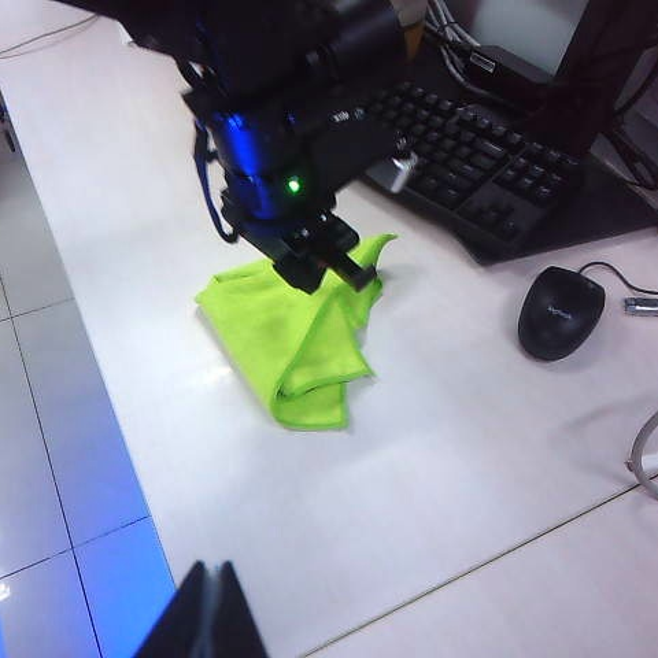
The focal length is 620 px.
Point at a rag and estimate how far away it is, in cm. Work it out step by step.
Position in the image: (296, 343)
Opposite edges: (215, 335), (364, 355)
Size in the image = √((364 − 215)² + (355 − 335)²) = 150 px
Real size ≈ 13.0 cm
Distance = focal length × real size / size in the image = 620 × 13.0 / 150 = 53.7 cm
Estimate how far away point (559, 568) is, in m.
0.436
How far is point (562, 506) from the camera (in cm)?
46.5
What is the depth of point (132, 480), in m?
1.269
